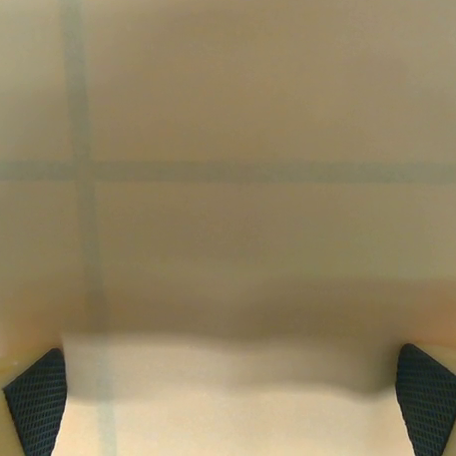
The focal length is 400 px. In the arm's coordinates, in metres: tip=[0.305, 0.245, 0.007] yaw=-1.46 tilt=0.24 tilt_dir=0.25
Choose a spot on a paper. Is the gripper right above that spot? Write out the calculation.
Paper: at (233, 127)
Spot straight below the gripper: (230, 366)
Gap right in the picture: about 0.002 m
Gap up in the picture: about 0.054 m
Picture right, in the arm's axes = (cos(yaw), sin(yaw)) = (cos(-1.46), sin(-1.46)) = (0.111, -0.994)
Picture up, in the arm's axes = (-sin(yaw), cos(yaw)) = (0.994, 0.111)
Move = gap right * picture right + gap up * picture up = 0.002 * (0.111, -0.994) + 0.054 * (0.994, 0.111) = (0.054, 0.004) m
Goal = tip + move = (0.305, 0.245) + (0.054, 0.004) = (0.359, 0.249) m
Distance to move = sqrt(0.054^2 + 0.004^2) = 0.054 m
Lined up (within 0.02 m)? 0.054 >= 0.02, so no
